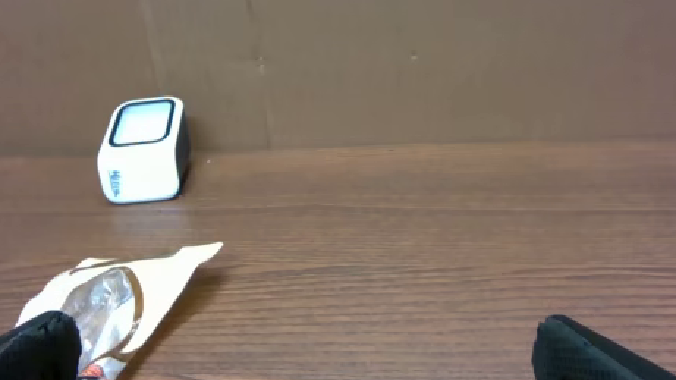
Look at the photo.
| depth order the spot at pixel (621, 100) vs the spot at pixel (446, 319) - farther | the spot at pixel (621, 100) |
| direct distance the spot at pixel (417, 176)–the spot at pixel (446, 319) | 22.0 cm |
| the spot at pixel (403, 241) or the spot at pixel (604, 22) farther away | the spot at pixel (604, 22) |
| sensor-to-spot at pixel (436, 195) distance | 50.2 cm |
| distance between the spot at pixel (604, 22) and the spot at pixel (403, 241) | 33.9 cm |
